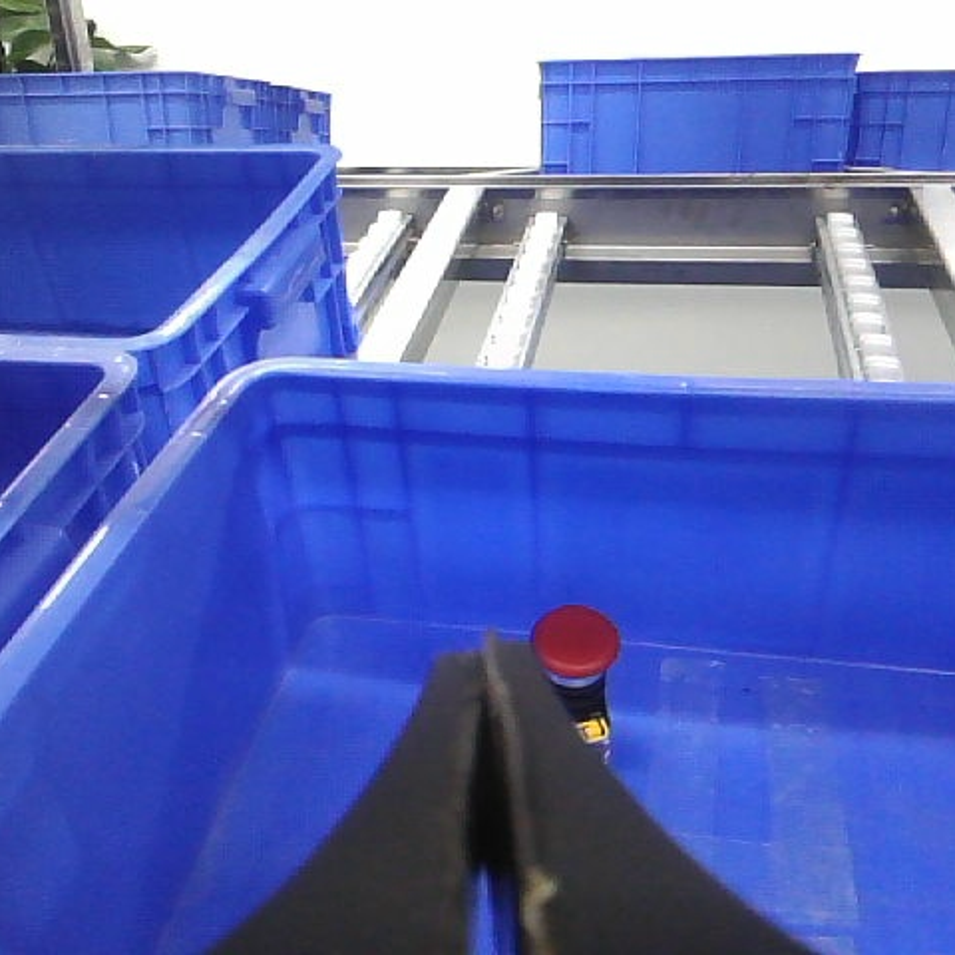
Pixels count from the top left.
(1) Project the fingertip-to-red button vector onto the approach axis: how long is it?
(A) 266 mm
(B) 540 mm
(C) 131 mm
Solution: (A) 266 mm
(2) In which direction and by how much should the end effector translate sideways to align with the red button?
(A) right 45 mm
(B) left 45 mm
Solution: (A) right 45 mm
